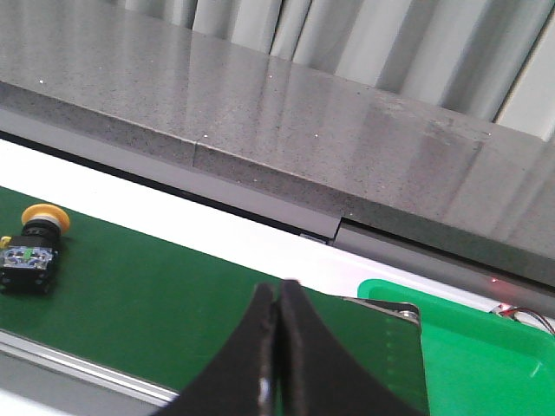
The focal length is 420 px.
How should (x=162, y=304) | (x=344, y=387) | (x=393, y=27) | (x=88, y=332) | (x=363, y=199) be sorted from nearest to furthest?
(x=344, y=387)
(x=88, y=332)
(x=162, y=304)
(x=363, y=199)
(x=393, y=27)

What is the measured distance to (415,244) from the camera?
59.3 centimetres

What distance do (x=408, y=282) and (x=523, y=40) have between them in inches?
26.85

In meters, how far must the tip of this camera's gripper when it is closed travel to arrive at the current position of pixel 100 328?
0.265

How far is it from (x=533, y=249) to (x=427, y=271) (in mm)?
133

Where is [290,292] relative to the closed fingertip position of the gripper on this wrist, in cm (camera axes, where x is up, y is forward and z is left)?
(0.9, -1.4, -0.2)

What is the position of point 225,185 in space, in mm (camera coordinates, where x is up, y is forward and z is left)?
(20, 595, 78)

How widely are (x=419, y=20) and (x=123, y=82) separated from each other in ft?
2.241

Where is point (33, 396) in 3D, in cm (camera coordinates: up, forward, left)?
(-15.7, 34.0, 19.7)

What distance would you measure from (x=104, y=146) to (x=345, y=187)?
347 mm

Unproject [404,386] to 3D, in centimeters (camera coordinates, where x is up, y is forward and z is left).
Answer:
(-15.5, 35.2, -10.2)

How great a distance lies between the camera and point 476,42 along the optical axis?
0.969m

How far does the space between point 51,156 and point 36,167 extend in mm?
36

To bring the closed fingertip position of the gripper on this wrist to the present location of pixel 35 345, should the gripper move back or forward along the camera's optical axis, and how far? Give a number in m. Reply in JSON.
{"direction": "forward", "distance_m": 0.193}

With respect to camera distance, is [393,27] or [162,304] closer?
[162,304]

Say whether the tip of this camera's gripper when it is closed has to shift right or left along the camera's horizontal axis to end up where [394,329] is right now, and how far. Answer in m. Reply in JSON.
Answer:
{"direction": "right", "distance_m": 0.106}

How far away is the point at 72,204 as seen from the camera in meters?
0.558

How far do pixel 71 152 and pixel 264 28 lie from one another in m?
0.593

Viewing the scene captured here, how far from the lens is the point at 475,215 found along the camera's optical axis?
1.922 feet

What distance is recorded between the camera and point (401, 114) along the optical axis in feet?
2.974

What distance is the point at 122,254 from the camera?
0.403 metres

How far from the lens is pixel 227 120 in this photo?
0.659 metres

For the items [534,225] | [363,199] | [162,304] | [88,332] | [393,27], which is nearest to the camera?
[88,332]

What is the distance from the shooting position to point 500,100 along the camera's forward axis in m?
1.002

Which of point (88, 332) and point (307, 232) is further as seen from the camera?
point (307, 232)

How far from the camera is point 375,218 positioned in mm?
563

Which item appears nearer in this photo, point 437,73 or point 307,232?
point 307,232
